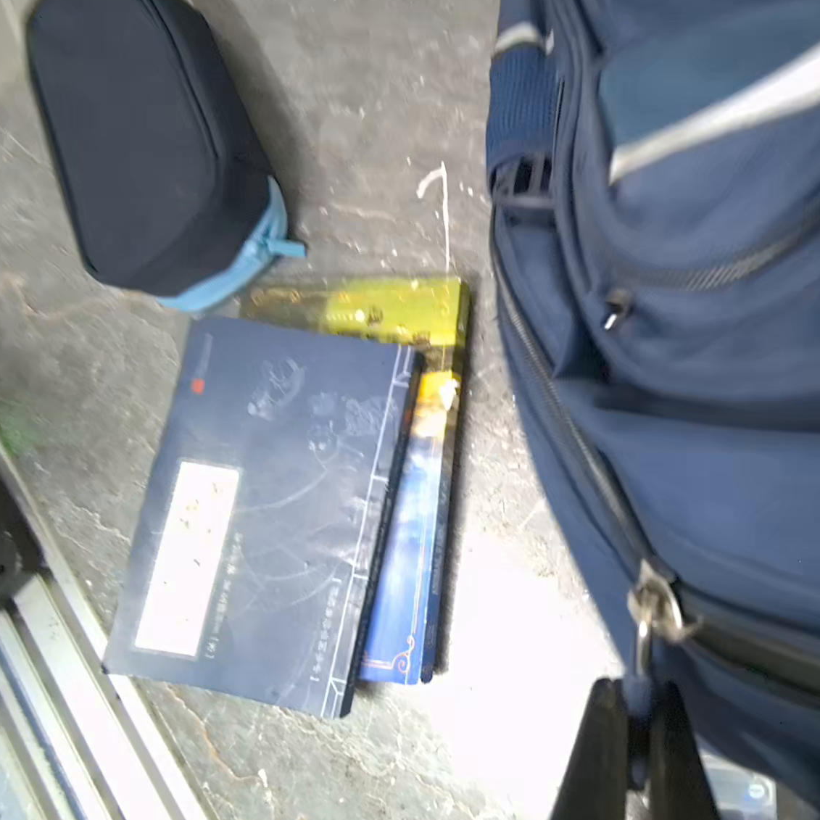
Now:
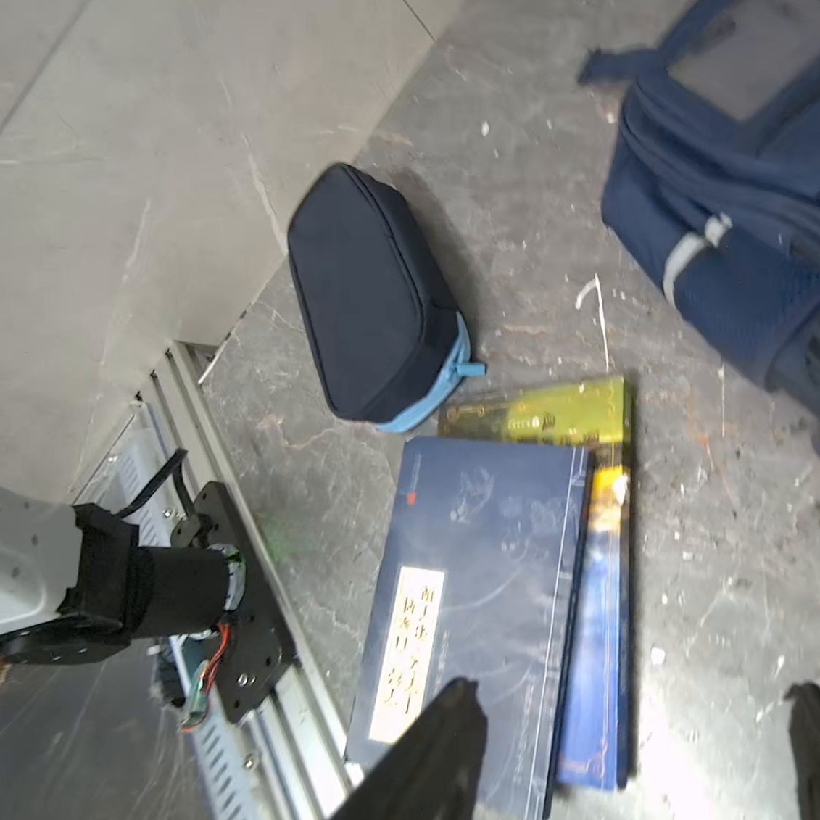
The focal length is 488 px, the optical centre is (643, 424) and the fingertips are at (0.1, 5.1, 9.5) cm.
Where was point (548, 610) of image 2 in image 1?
[360, 512]
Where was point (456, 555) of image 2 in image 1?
[253, 451]
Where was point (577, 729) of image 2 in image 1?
[384, 628]
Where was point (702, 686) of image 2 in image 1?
[514, 586]
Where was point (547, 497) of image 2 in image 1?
[365, 396]
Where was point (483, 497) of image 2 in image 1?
[289, 391]
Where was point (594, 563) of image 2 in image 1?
[414, 468]
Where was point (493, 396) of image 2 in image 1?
[311, 282]
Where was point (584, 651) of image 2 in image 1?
[397, 554]
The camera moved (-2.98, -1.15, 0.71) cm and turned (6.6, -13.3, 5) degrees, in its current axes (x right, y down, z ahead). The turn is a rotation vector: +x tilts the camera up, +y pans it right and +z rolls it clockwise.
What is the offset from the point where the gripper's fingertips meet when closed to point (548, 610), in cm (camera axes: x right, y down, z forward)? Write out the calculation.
In image 1: (360, 512)
Lens distortion: small
Corrected for the turn = (360, 512) rotated by (-6.6, 13.3, -5) degrees = (500, 578)
Disparity in x = 500 − 548 = -48 px
Pixels from centre = 500 − 643 = -143 px
Depth = (focal length × move right − pixels from centre × move ahead) ÷ disparity = (488 × (-2.98) − (-143) × 0.71) ÷ (-48) = (-1454.24 − (-101.53)) ÷ (-48) = -1352.71 ÷ (-48) = 28.2 cm
Right of the camera ≈ -5.4 cm
Down from the camera ≈ 10.0 cm
Offset = (right, down, depth) − fingertips = (-5.4, 10.0, 28.2) − (0.1, 5.1, 9.5) = (-5.5, 4.9, 18.7) cm
Between the fingers? no
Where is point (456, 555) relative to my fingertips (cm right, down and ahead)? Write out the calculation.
In image 1: (253, 451)
Lens distortion: small
Corrected for the turn = (253, 451) rotated by (-6.6, 13.3, -5) degrees = (413, 526)
Disparity in x = 413 − 456 = -43 px
Pixels from centre = 413 − 643 = -230 px
Depth = (focal length × move right − pixels from centre × move ahead) ÷ disparity = (488 × (-2.98) − (-230) × 0.71) ÷ (-43) = (-1454.24 − (-163.3)) ÷ (-43) = -1290.94 ÷ (-43) = 30.0 cm
Right of the camera ≈ -11.5 cm
Down from the camera ≈ 7.5 cm
Offset = (right, down, depth) − fingertips = (-11.5, 7.5, 30.0) − (0.1, 5.1, 9.5) = (-11.6, 2.4, 20.5) cm
Between the fingers? no
